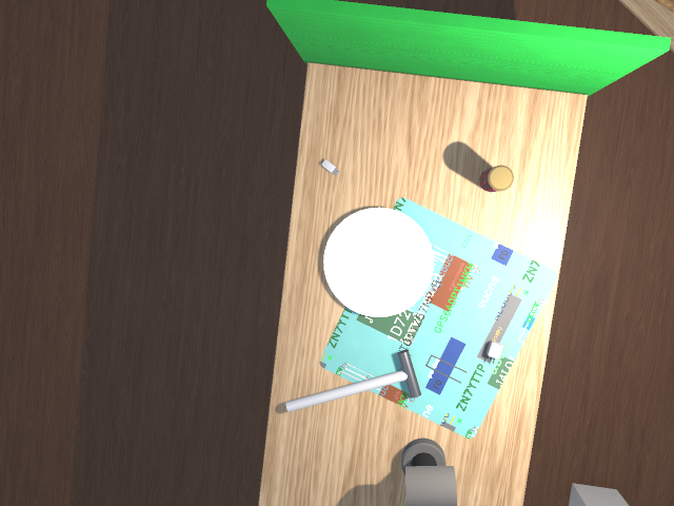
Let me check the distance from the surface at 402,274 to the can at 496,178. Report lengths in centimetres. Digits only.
32

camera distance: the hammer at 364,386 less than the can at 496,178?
No.

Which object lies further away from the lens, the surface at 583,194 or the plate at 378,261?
surface at 583,194

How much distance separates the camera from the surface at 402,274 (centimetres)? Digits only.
132

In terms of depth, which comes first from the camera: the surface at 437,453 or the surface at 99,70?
surface at 437,453

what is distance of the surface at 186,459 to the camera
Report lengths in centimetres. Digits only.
216

